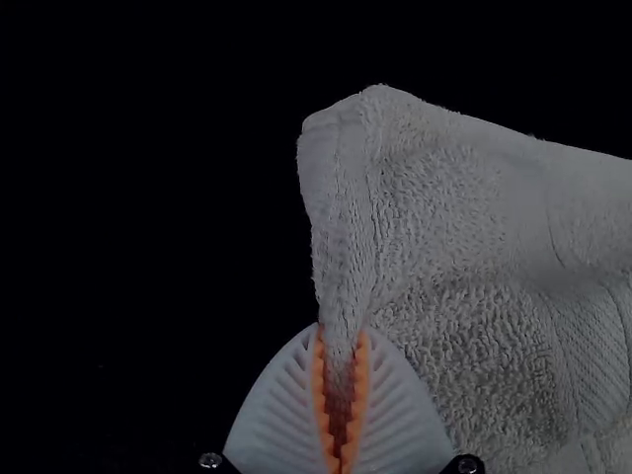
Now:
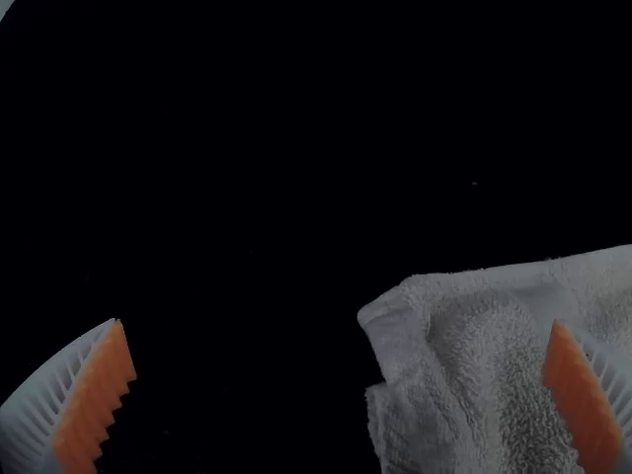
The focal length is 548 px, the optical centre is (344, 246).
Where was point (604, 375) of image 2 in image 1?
on the gripper
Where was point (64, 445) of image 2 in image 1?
on the gripper
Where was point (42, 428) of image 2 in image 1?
on the gripper
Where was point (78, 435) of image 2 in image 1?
on the gripper
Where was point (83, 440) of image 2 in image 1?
on the gripper
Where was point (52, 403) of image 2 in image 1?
on the gripper
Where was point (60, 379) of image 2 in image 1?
on the gripper
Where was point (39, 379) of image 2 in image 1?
on the gripper
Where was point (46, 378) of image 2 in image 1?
on the gripper
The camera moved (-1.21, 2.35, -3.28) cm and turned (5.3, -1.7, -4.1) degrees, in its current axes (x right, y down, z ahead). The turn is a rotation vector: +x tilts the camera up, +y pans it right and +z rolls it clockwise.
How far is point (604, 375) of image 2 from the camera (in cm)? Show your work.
Match in image 1: it moves with the camera, so can't triangulate
Estimated depth ≈ 8.7 cm
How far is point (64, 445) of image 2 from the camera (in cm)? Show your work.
Match in image 1: it moves with the camera, so can't triangulate
Estimated depth ≈ 8.3 cm
